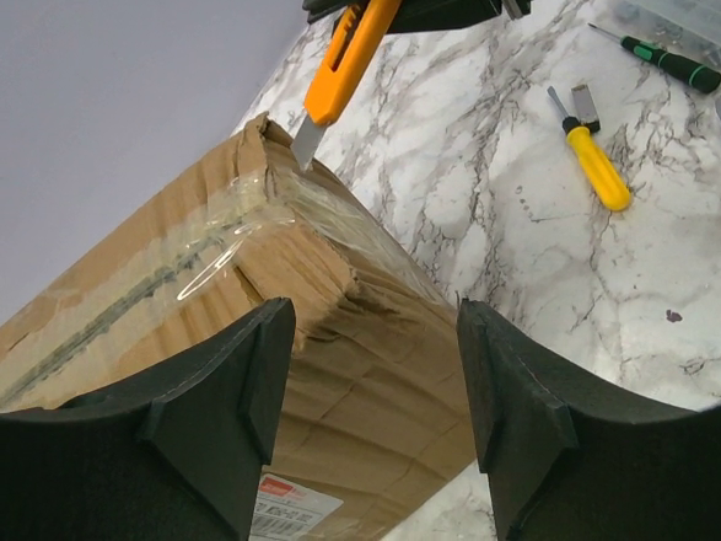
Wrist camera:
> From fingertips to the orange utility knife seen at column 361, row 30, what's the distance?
15 cm
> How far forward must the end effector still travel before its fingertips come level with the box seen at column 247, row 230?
5 cm
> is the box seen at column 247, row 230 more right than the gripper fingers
no
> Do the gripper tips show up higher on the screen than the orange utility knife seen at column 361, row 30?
no
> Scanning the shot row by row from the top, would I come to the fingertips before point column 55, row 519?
yes
